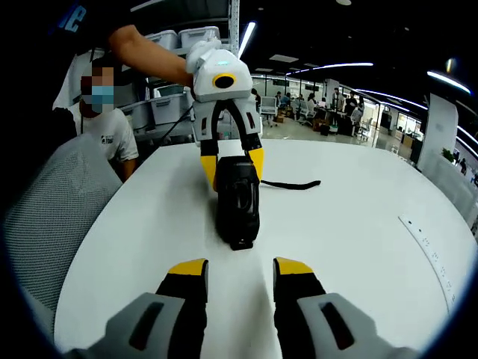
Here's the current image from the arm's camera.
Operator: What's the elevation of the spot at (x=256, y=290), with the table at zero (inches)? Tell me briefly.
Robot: It's 0.0 inches up.
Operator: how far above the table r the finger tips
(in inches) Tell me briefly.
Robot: The tips are 1.4 inches up.
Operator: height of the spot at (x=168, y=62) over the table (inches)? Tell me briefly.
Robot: It's 9.4 inches up.
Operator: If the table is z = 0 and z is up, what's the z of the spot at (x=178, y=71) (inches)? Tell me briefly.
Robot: It's 8.4 inches up.
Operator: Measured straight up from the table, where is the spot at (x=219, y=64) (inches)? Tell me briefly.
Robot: It's 7.7 inches up.
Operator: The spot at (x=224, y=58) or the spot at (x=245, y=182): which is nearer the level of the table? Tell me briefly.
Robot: It's the spot at (x=245, y=182).
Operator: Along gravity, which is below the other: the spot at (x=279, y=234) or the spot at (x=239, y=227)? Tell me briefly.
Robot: It's the spot at (x=279, y=234).
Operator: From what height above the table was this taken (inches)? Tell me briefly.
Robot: It's 6.1 inches up.
